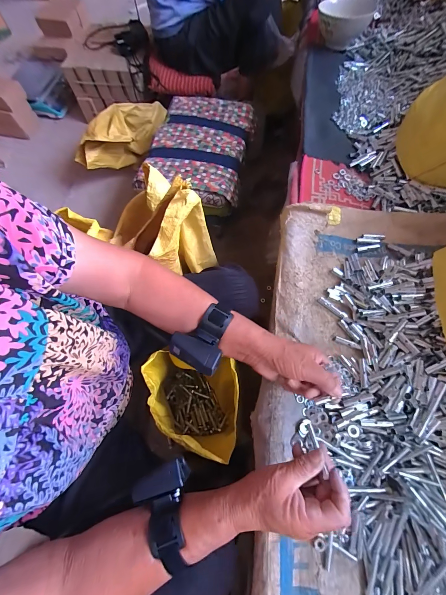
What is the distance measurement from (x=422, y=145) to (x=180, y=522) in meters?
0.703

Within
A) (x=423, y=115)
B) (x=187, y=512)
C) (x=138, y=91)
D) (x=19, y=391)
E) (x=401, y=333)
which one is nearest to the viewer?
(x=19, y=391)

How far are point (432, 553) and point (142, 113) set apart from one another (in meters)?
1.490

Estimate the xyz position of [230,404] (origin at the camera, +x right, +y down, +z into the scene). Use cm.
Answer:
(2.0, 29.6, 73.0)

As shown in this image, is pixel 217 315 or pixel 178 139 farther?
pixel 178 139

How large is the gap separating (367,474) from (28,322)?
457 millimetres

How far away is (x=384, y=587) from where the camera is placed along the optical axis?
32.4 cm

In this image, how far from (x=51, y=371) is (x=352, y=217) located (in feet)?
1.841

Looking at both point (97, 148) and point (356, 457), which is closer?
point (356, 457)

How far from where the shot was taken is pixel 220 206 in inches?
32.77

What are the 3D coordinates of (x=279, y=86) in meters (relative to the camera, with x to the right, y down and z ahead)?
(0.250, -0.930, 1.166)

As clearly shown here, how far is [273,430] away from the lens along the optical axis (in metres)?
0.390

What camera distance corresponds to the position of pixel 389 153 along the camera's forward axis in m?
0.567

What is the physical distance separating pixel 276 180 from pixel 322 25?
0.462 m

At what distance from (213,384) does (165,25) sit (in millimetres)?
1327

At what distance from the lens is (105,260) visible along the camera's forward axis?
1.023ft

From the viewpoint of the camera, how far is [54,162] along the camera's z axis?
4.564ft

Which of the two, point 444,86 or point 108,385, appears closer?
point 108,385

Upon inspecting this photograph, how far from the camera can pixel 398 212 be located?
52.9cm

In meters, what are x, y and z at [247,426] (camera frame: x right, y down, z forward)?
(0.076, 0.399, 0.817)

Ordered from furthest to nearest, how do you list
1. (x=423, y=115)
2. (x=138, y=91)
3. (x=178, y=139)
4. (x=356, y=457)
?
(x=138, y=91), (x=178, y=139), (x=423, y=115), (x=356, y=457)

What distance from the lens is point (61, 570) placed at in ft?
0.902

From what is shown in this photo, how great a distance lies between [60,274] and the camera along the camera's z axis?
265mm
